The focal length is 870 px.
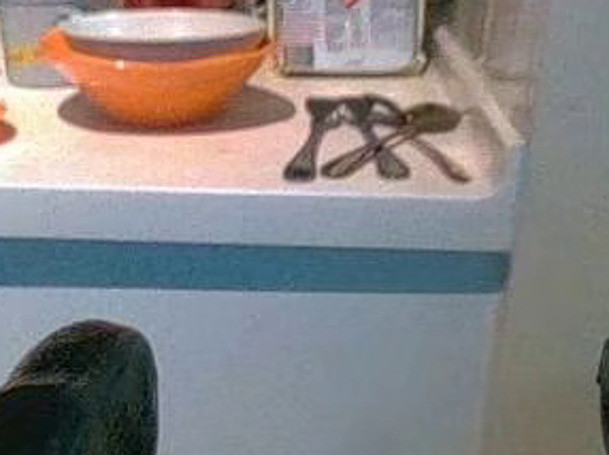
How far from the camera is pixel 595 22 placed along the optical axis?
47.2 cm

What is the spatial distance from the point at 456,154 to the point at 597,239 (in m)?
0.12

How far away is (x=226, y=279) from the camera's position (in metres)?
0.56

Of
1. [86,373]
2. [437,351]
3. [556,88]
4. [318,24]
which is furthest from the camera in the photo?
[318,24]

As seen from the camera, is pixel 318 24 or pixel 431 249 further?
pixel 318 24

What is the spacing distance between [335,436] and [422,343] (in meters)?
0.10

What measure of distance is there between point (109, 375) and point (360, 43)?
777 mm

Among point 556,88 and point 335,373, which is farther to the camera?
point 335,373

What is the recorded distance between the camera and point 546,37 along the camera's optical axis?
1.567 feet

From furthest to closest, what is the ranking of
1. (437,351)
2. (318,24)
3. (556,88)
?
(318,24) → (437,351) → (556,88)

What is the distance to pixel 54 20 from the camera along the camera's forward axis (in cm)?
78.0

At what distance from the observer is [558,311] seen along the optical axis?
1.770 ft

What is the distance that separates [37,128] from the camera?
26.14 inches

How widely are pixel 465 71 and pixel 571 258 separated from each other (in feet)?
0.80

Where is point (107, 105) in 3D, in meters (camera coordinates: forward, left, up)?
(0.656, 0.148, 0.091)

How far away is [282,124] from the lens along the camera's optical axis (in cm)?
67.0

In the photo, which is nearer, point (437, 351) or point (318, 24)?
point (437, 351)

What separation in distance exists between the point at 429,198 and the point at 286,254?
0.322 feet

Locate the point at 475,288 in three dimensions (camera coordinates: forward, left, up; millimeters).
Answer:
(553, -111, -40)

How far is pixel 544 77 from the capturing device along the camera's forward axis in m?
0.48

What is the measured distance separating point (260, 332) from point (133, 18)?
321 mm

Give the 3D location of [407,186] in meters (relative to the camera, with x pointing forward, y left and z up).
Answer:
(0.535, -0.064, 0.025)

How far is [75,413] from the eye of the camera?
7.4 cm
